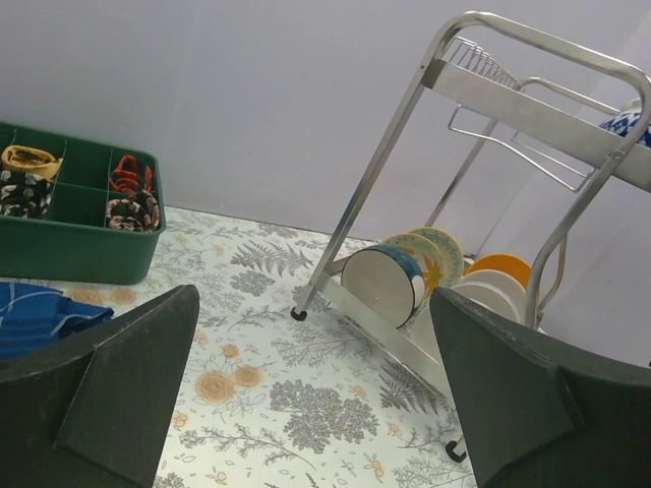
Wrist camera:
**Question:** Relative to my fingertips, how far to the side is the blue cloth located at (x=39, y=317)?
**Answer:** 22.7 cm left, approximately.

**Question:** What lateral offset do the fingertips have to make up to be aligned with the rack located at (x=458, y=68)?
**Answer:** Maybe 13.6 cm right.

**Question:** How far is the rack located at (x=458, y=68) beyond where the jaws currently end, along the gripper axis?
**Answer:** Looks like 29.9 cm.

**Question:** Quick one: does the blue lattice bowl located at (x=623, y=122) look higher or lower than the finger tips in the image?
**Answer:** In the image, the blue lattice bowl located at (x=623, y=122) appears higher than the finger tips.

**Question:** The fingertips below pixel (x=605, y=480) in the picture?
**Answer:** No.

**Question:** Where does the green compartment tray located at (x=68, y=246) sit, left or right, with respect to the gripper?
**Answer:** Left, as far as I can tell.

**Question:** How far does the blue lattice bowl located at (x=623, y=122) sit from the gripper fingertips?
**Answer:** The gap is 37.2 cm.

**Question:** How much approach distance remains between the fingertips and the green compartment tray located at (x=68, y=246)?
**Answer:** It's 18.9 cm.

